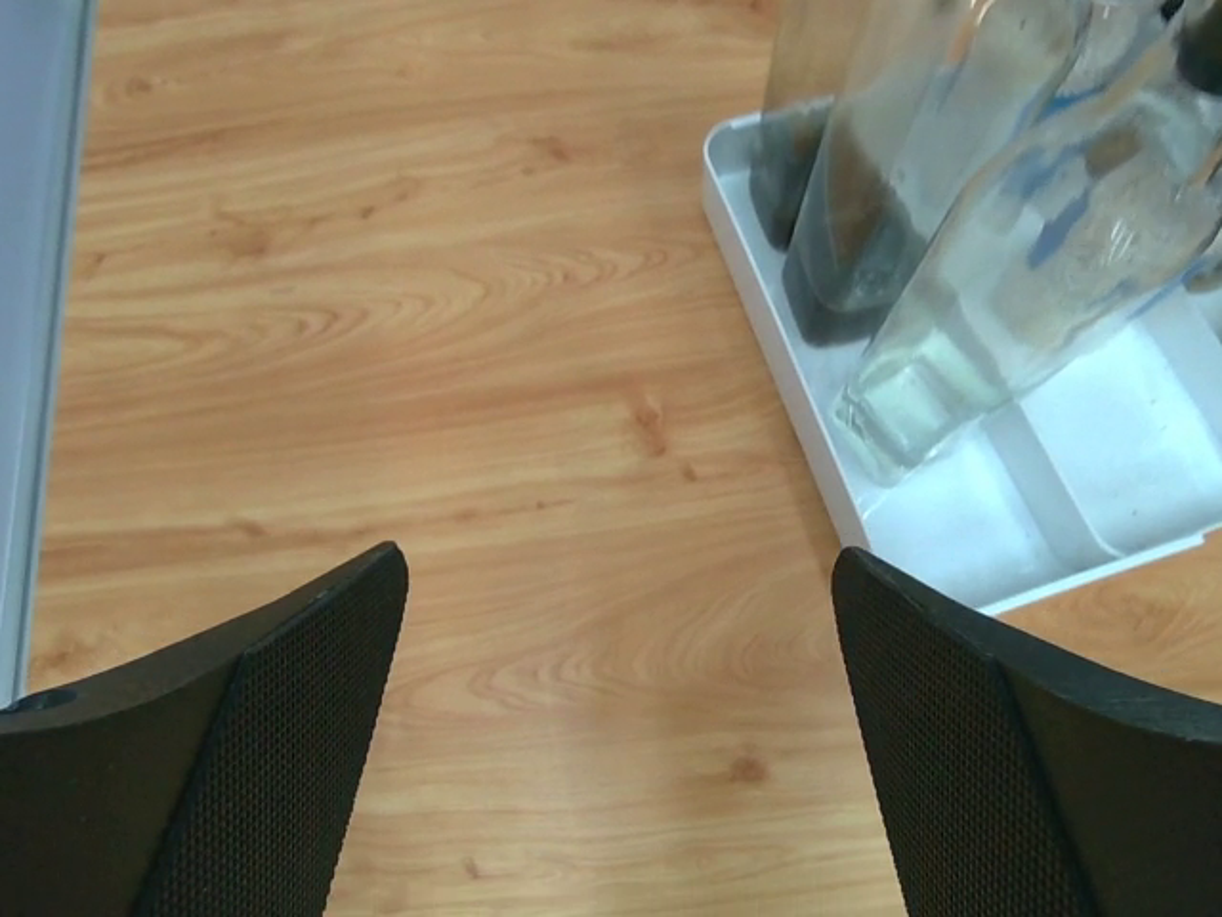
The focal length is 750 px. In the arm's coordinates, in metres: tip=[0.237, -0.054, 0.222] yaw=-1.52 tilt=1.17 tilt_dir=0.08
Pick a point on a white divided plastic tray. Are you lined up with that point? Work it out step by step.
White divided plastic tray: pixel (1083, 482)
Going straight down, the gripper lands at: (651, 645)
Gap right in the image ≈ 0.210 m
Gap up in the image ≈ 0.075 m
Image right, in the arm's axes = (cos(yaw), sin(yaw)) = (cos(-1.52), sin(-1.52)) = (0.051, -0.999)
Image up, in the arm's axes = (-sin(yaw), cos(yaw)) = (0.999, 0.051)
Move = gap right × image right + gap up × image up = 0.210 × (0.051, -0.999) + 0.075 × (0.999, 0.051) = (0.086, -0.206) m
Goal = tip + move = (0.237, -0.054) + (0.086, -0.206) = (0.323, -0.260) m
Length of the move = √(0.086² + (-0.206)²) = 0.223 m
Lined up (within 0.02 m)? 0.223 ≥ 0.02, so no
